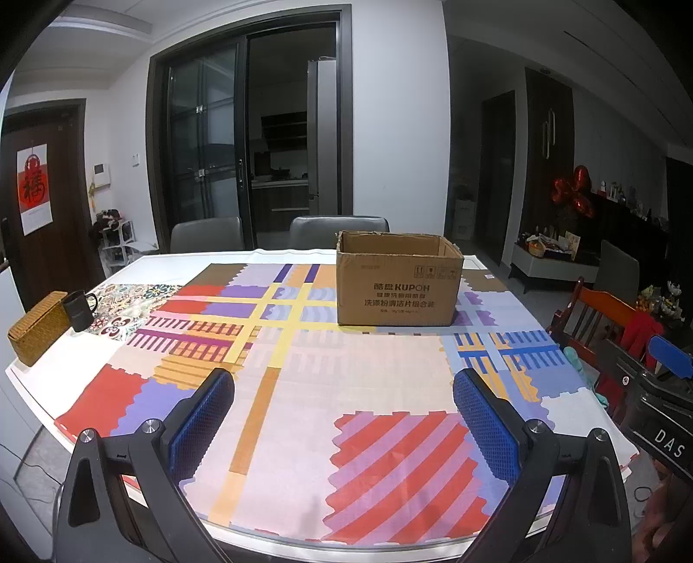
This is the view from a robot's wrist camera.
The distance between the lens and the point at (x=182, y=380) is 0.38 metres.
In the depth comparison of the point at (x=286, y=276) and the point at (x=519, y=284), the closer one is the point at (x=286, y=276).
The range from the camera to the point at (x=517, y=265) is 2.25 metres.
